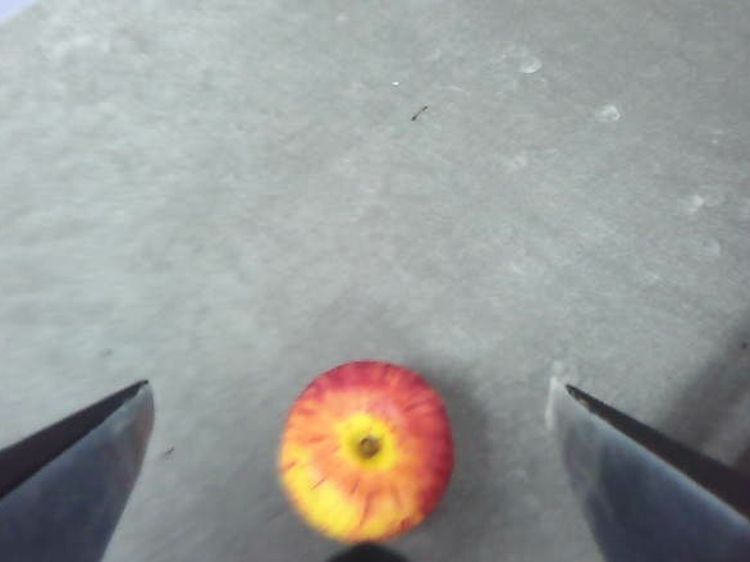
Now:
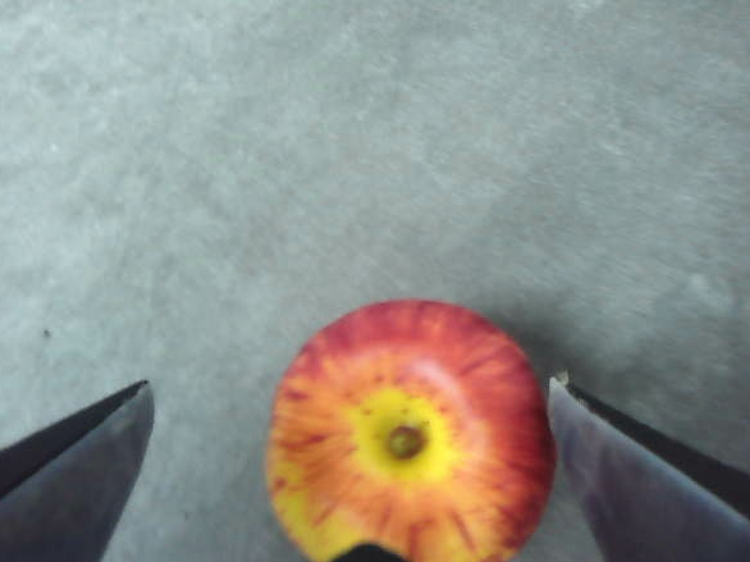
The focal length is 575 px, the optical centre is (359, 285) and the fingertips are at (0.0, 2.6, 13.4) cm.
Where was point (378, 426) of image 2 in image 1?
[354, 436]
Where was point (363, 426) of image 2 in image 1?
[345, 434]
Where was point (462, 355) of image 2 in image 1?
[407, 399]
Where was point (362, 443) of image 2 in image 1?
[344, 444]
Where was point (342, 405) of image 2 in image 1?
[334, 421]
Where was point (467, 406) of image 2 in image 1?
[406, 429]
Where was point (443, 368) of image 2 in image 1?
[395, 405]
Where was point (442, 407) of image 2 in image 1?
[392, 428]
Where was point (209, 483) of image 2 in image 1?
[223, 468]
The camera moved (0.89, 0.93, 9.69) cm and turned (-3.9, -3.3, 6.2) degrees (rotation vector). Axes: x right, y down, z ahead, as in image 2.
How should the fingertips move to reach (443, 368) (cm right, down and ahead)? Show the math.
In image 1: (395, 405)
Lens distortion: small
With the camera's turn undone = (395, 405) rotated by (3.9, 3.3, -6.2) degrees = (438, 359)
Disparity in y = 359 − 368 = -9 px, too small to triangulate
Estimated depth ≈ 12.9 cm
Right of the camera = (x − centre x) × depth / focal length = (443 − 359) × 12.9 / 575 = 1.9 cm
Down from the camera = (y − centre y) × depth / focal length = (368 − 285) × 12.9 / 575 = 1.9 cm
From the fingertips = (right, down, depth) − fingertips = (1.9, 1.9, 12.9) − (0.0, 2.6, 13.4) = (1.9, -0.7, -0.5) cm
Between the fingers? yes
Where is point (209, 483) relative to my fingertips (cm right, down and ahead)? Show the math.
In image 1: (223, 468)
Lens distortion: small
With the camera's turn undone = (223, 468) rotated by (3.9, 3.3, -6.2) degrees = (278, 435)
Disparity in x = 278 − 209 = 69 px
Pixels from centre = 278 − 359 = -81 px
Depth = (focal length × move right − pixels from centre × move ahead) / disparity = (575 × 0.89 − (-81) × 9.69) / 69 = (511.75 − (-784.89)) / 69 = 1296.64 / 69 = 18.8 cm
Right of the camera = (x − centre x) × depth / focal length = (209 − 359) × 18.8 / 575 = -4.9 cm
Down from the camera = (y − centre y) × depth / focal length = (483 − 285) × 18.8 / 575 = 6.5 cm
From the fingertips = (right, down, depth) − fingertips = (-4.9, 6.5, 18.8) − (0.0, 2.6, 13.4) = (-4.9, 3.9, 5.4) cm
Between the fingers? no
